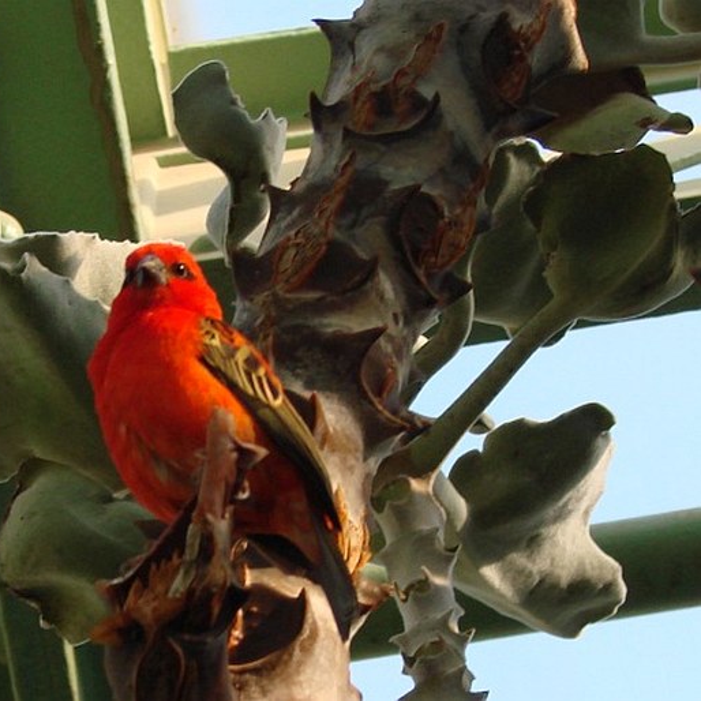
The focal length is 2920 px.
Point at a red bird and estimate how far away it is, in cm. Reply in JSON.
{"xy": [182, 398], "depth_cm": 81.6}
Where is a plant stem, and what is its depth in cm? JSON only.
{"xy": [480, 393], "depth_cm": 75.4}
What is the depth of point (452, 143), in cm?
76.5
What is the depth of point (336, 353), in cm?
70.7
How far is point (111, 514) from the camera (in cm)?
73.3
